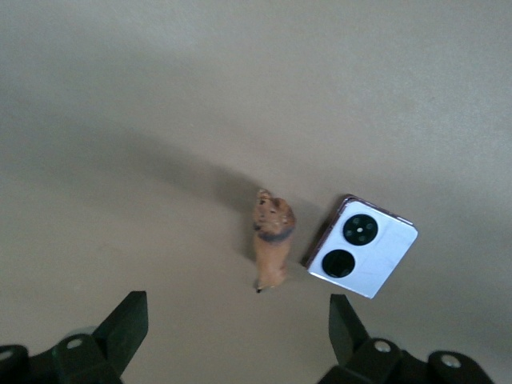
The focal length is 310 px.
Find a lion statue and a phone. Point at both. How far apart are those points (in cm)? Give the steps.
Lion statue: pixel (272, 240), depth ~ 23.1 cm
Phone: pixel (362, 248), depth ~ 27.8 cm
Offset across the image ~ 8.4 cm
Depth offset = 27.8 - 23.1 = 4.7 cm
Total distance = sqrt(offset across the image**2 + depth offset**2) = sqrt(8.4**2 + 4.7**2) = 9.6 cm
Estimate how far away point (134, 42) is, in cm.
25.2
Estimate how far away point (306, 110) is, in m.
0.261
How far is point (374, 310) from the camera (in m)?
0.321
